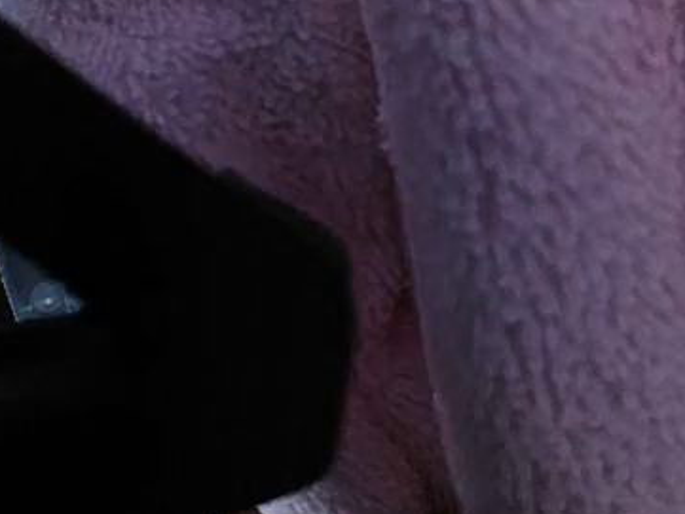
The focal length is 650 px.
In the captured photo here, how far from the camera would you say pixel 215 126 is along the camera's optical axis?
0.071 metres

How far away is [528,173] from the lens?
2.22 inches

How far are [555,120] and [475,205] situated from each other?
0.43 inches

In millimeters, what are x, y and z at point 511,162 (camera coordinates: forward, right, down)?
(57, 15, -9)

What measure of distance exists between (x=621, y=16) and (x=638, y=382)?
0.035m

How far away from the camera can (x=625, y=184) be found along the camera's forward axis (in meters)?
0.055

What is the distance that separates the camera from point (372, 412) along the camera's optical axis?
7.4cm

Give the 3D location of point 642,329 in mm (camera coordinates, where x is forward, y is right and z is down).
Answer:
(57, 28, 7)

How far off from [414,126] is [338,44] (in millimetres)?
14

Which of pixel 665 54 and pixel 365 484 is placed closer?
pixel 665 54

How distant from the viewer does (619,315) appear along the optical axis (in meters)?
0.057

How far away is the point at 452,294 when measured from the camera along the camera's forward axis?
63 mm

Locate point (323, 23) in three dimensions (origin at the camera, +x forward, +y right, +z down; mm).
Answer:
(68, -2, -26)

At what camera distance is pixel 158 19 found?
0.072m

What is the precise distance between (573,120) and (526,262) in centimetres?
1.4

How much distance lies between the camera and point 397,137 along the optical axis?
0.064 meters

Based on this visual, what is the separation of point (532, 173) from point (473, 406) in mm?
24

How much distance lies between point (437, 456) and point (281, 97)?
0.151 ft

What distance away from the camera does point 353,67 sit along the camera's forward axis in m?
0.068
